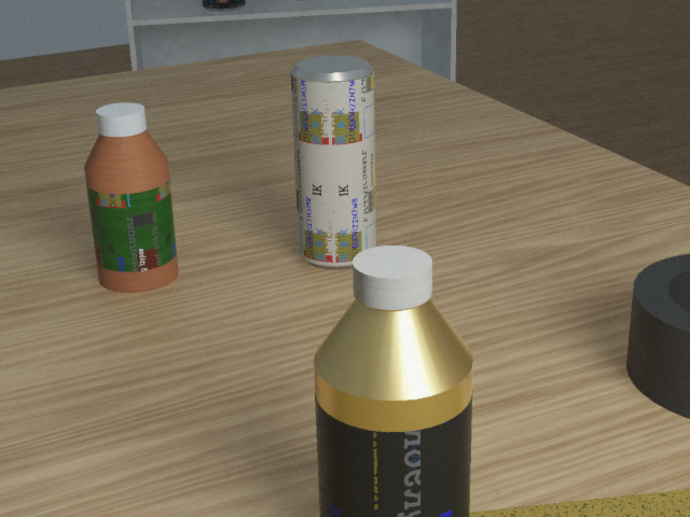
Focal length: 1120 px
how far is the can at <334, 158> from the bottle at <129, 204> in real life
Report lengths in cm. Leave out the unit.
13.1
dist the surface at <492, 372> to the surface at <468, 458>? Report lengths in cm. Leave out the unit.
17.7
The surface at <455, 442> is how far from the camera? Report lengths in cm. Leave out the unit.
43.1
